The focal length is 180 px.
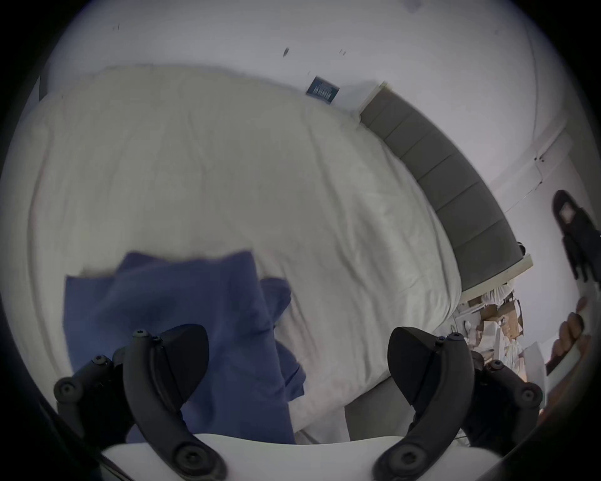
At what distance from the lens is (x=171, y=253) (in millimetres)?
159

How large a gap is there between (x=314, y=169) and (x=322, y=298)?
256mm

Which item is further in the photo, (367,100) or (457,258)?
(367,100)

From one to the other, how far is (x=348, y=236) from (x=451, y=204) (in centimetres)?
53.9

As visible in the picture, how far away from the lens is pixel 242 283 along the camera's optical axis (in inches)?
6.91

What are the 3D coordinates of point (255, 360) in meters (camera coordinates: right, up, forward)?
(-0.044, -0.115, 0.145)

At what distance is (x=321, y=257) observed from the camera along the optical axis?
0.855 feet

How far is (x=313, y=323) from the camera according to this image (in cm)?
20.8

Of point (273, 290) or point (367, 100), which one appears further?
point (367, 100)

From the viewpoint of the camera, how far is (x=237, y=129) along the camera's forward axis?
0.980 feet

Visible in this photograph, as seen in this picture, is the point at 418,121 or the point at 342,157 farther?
the point at 418,121

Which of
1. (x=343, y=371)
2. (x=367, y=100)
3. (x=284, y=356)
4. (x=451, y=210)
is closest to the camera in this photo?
(x=284, y=356)

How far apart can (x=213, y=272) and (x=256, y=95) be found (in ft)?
1.851

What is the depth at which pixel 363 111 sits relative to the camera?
866 millimetres

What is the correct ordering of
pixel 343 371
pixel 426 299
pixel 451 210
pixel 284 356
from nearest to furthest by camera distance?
1. pixel 284 356
2. pixel 343 371
3. pixel 426 299
4. pixel 451 210

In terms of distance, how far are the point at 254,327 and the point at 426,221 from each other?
638 mm

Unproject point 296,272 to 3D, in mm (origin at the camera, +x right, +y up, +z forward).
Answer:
(-5, -40, 230)

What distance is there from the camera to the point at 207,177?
220mm

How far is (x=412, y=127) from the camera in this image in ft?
2.038

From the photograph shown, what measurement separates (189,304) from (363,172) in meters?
0.497

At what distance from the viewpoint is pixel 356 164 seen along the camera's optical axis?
0.470 meters

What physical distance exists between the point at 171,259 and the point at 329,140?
494 mm

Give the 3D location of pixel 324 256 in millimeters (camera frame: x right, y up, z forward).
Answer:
(36, -22, 265)
